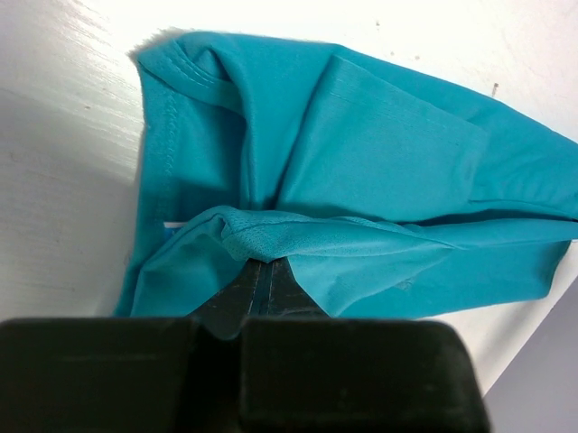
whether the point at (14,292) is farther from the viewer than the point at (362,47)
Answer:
No
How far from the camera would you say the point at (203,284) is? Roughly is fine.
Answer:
7 inches
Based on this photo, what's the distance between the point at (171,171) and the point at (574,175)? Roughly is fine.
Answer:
16 inches
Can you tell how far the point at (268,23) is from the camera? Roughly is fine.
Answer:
6 inches
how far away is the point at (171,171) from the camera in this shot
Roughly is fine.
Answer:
6 inches
